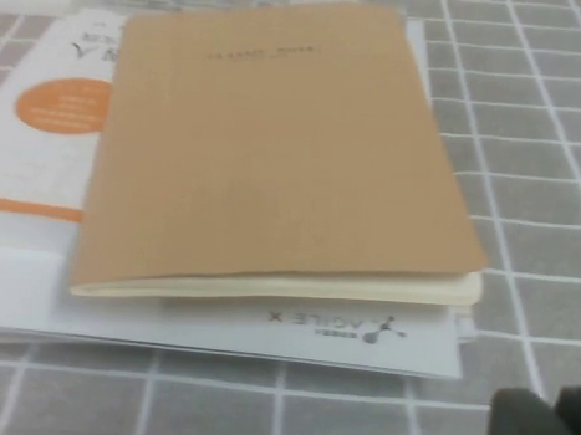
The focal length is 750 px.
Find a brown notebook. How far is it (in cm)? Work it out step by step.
Location: (273, 146)
Opposite edges: (97, 155), (439, 139)
Size in the image = sqrt((439 - 97)^2 + (155 - 139)^2) = 342 px
True size: about 13.7 cm
Depth = focal length * true size / size in the image = 750 * 13.7 / 342 = 30.0 cm
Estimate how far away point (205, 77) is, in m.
0.341
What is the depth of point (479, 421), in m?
0.263
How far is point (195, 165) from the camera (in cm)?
29.5
